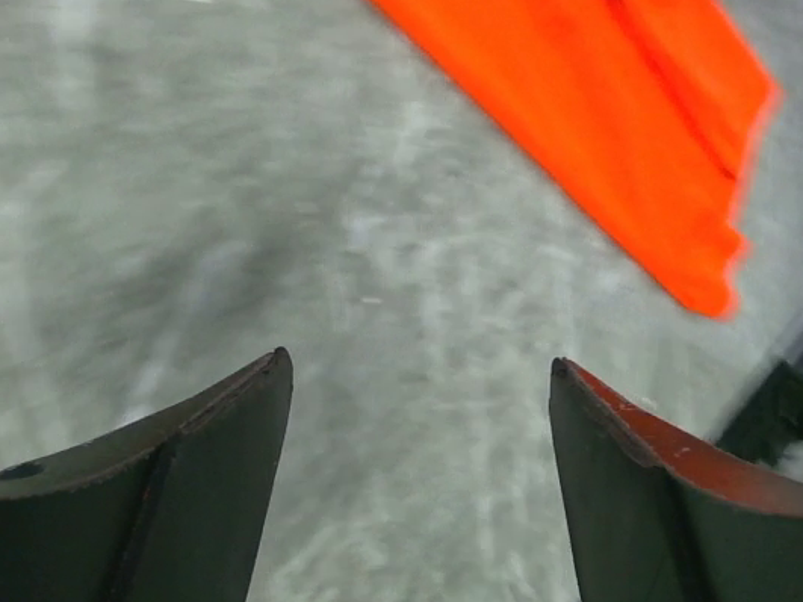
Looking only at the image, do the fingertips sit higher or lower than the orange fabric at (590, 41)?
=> lower
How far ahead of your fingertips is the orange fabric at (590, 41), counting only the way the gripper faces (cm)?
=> 30.6 centimetres
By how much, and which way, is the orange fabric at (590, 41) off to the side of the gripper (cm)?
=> right by 10.1 centimetres
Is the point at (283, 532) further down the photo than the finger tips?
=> yes
